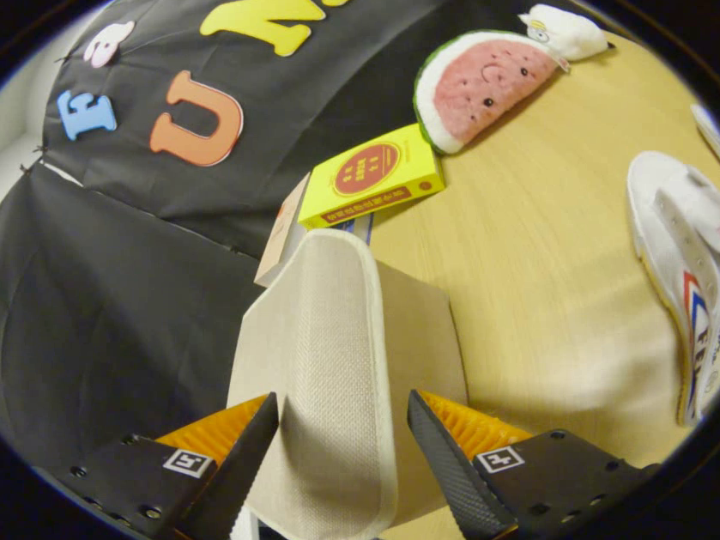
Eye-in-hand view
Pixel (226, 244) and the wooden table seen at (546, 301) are 1021 millimeters apart.
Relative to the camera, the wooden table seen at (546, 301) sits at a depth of 208 millimeters.
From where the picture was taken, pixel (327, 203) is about 455 millimeters away.
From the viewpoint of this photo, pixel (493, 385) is 217 millimeters away.
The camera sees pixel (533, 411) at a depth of 170 millimeters.
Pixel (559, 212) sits 219 millimeters from the camera.
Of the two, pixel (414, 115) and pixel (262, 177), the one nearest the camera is pixel (414, 115).
